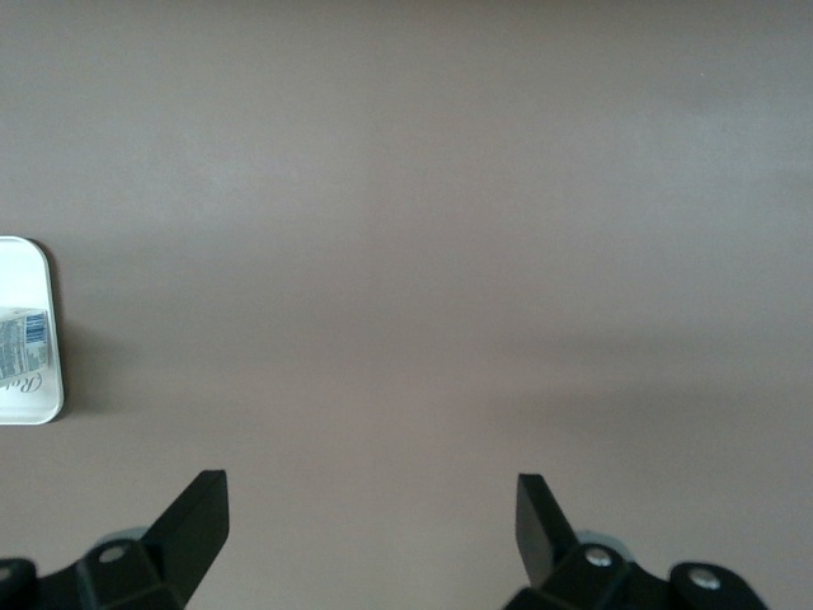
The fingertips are 392 mm off the table.
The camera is 546 mm above the table.
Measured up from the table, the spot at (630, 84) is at 0 mm.
